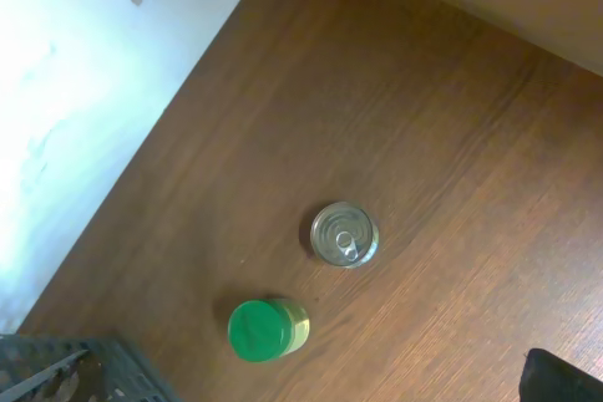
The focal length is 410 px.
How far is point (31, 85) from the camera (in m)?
0.461
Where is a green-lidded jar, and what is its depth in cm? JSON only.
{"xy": [270, 324], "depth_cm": 42.2}
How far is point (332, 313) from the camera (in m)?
0.489
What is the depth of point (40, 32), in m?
0.437
